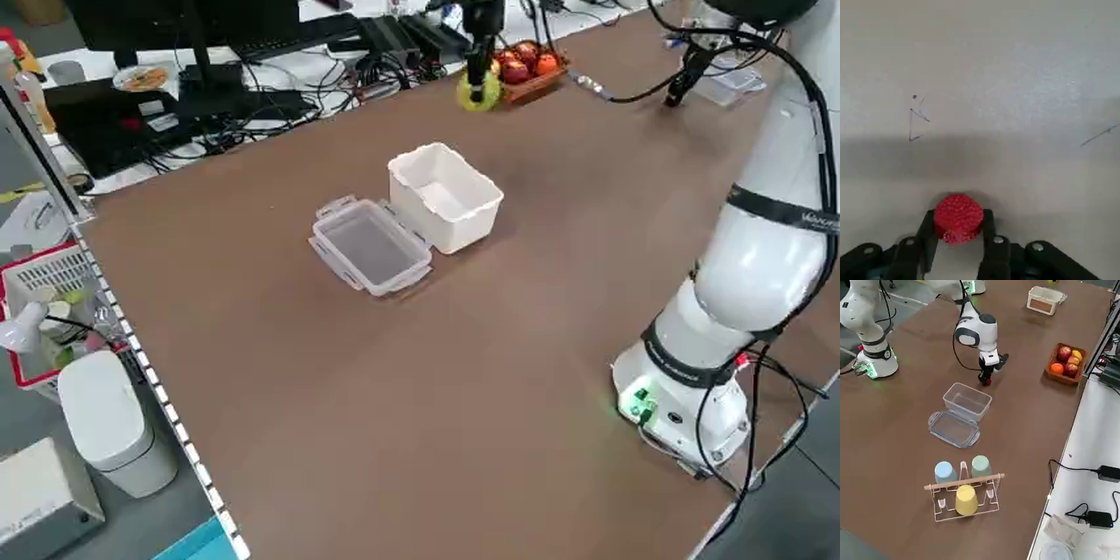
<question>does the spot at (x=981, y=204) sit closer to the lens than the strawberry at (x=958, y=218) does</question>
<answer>No.</answer>
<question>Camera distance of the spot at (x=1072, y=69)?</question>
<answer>15.3 centimetres.</answer>
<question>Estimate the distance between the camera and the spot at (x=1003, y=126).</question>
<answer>15.5 centimetres.</answer>
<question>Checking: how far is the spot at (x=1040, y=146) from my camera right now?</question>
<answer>15.6 centimetres.</answer>
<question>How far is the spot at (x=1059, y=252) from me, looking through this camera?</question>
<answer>9.8 centimetres.</answer>
